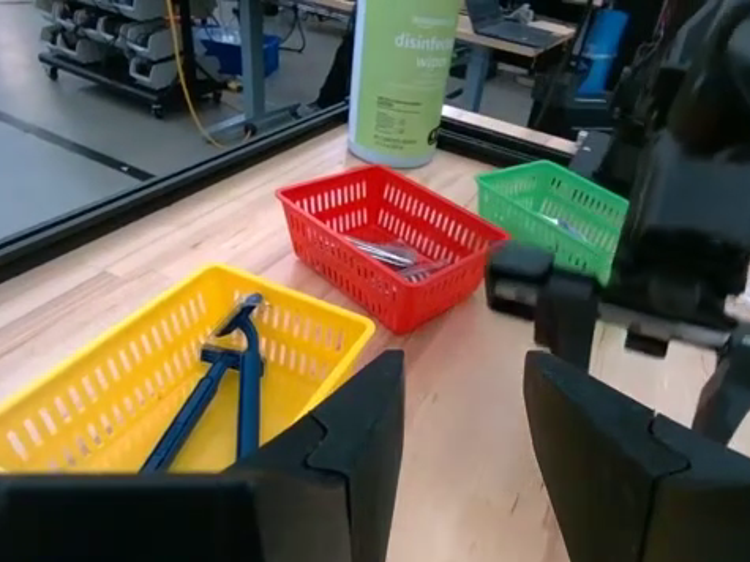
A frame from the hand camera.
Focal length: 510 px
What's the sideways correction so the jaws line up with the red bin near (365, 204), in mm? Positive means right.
-61

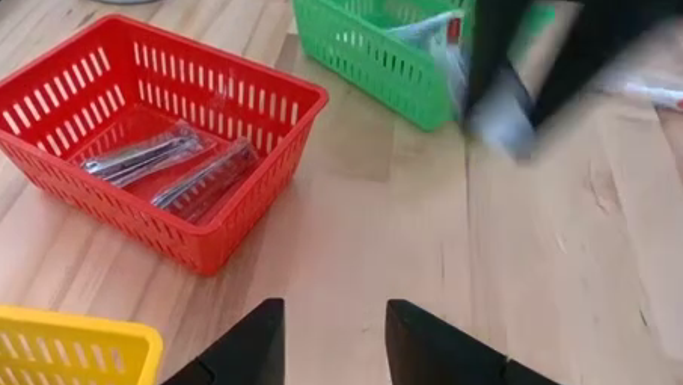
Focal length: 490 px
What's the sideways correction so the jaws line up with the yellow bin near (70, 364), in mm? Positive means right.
-95

